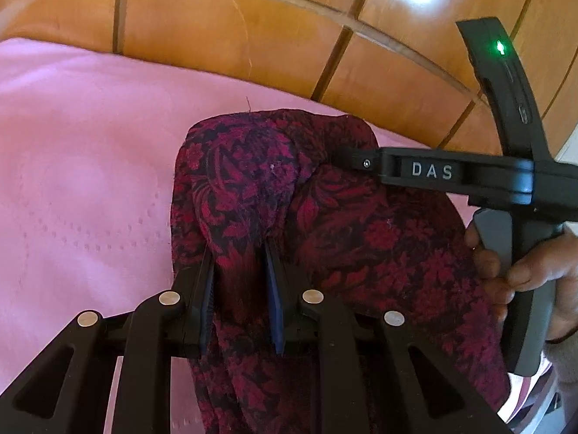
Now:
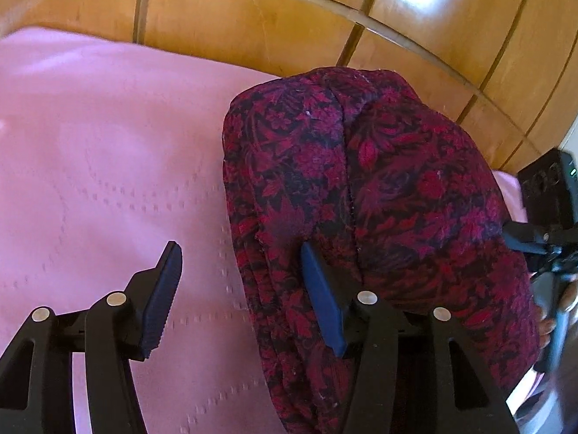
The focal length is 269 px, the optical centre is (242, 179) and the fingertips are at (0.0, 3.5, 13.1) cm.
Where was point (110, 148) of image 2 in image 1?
[72, 181]
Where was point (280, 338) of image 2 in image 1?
[216, 394]
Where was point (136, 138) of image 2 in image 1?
[97, 169]
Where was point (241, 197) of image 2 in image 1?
[183, 245]
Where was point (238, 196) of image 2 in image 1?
[180, 244]
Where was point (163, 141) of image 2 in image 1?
[123, 173]
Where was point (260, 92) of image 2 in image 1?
[225, 124]
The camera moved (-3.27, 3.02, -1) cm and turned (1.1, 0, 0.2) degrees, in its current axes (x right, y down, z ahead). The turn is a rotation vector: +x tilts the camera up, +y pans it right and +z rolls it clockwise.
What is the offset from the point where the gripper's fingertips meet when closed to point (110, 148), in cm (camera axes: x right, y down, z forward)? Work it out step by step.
In image 1: (72, 181)
Lens distortion: too large to triangulate
Depth by eye ≈ 19.7 cm
Right of the camera ≈ -10.7 cm
Down from the camera ≈ -2.4 cm
Offset = (right, down, depth) − fingertips = (-10.7, -2.4, 19.7) − (0.0, 3.5, 13.1) = (-10.7, -5.9, 6.6) cm
Between the fingers? no
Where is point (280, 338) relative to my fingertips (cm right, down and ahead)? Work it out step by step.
In image 1: (216, 394)
Lens distortion: too large to triangulate
Depth by eye ≈ 11.2 cm
Right of the camera ≈ 1.8 cm
Down from the camera ≈ 7.7 cm
Offset = (right, down, depth) − fingertips = (1.8, 7.7, 11.2) − (0.0, 3.5, 13.1) = (1.8, 4.2, -1.9) cm
Between the fingers? no
